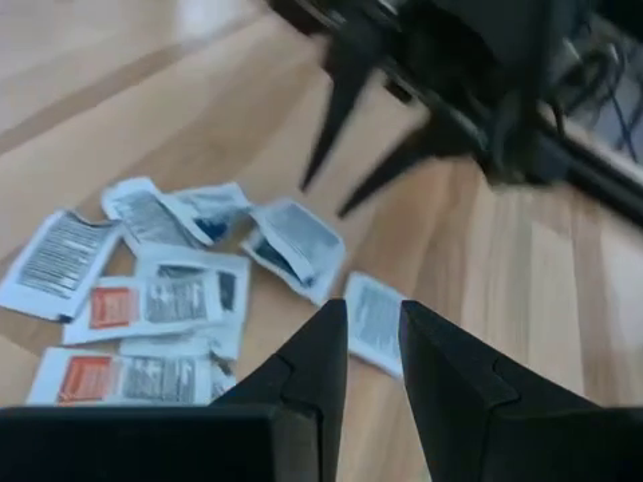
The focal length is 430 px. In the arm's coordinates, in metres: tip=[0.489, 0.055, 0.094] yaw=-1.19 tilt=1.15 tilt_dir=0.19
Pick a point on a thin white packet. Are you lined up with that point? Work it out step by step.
Thin white packet: pixel (373, 300)
Spot straight below the gripper: (257, 442)
Gap right in the image ≈ 0.055 m
Gap up in the image ≈ 0.084 m
Image right, in the arm's axes = (cos(yaw), sin(yaw)) = (cos(-1.19), sin(-1.19)) = (0.372, -0.928)
Image up, in the arm's axes = (-sin(yaw), cos(yaw)) = (0.928, 0.372)
Move = gap right * image right + gap up * image up = 0.055 * (0.372, -0.928) + 0.084 * (0.928, 0.372) = (0.098, -0.020) m
New position = tip + move = (0.489, 0.055) + (0.098, -0.020) = (0.587, 0.035) m
Length of the move = sqrt(0.098^2 + (-0.020)^2) = 0.100 m
Lined up (within 0.02 m)? 0.100 >= 0.02, so no
